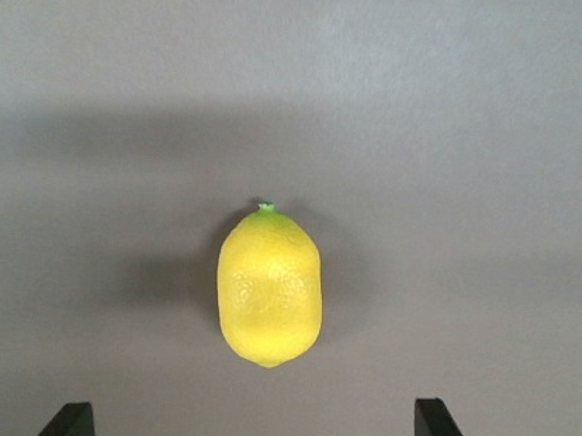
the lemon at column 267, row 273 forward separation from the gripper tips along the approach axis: 0.119 meters
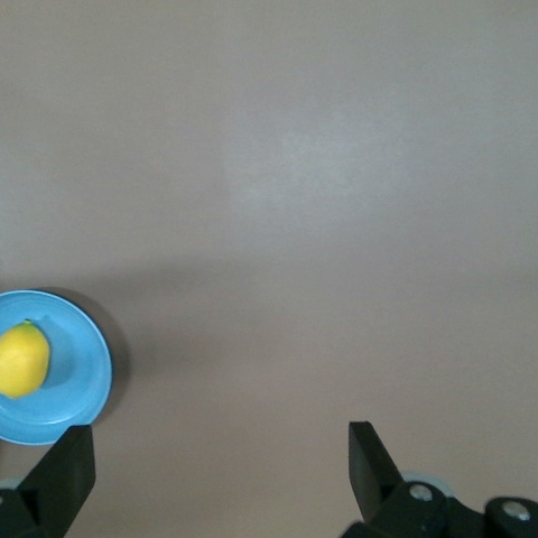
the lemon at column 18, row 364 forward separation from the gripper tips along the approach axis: 0.318 meters
